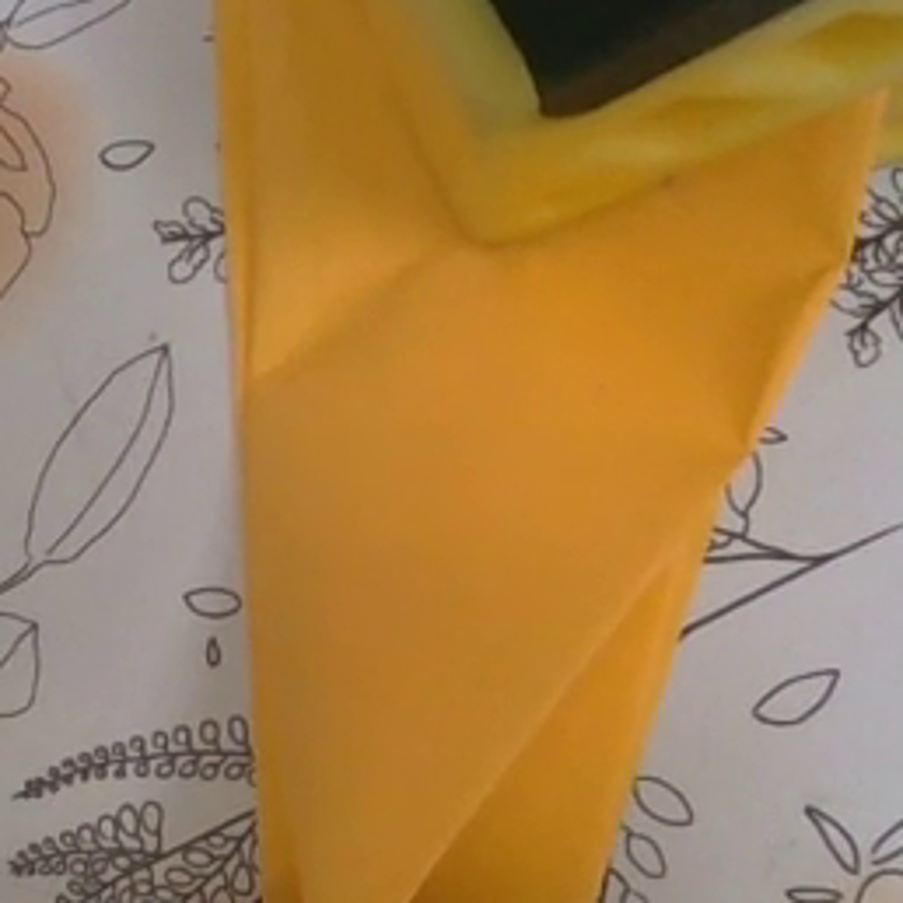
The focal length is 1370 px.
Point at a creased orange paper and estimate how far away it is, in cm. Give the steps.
Position in the image: (495, 439)
Endpoints: (237, 332), (825, 300)
Apparent size = √((825 − 237)² + (332 − 300)²) = 589 px
Real size ≈ 4.6 cm
Depth = focal length × real size ÷ apparent size = 1370 × 4.6 ÷ 589 = 10.7 cm
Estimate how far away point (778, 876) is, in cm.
9.7
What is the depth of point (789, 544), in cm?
10.2
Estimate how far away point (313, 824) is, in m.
0.09
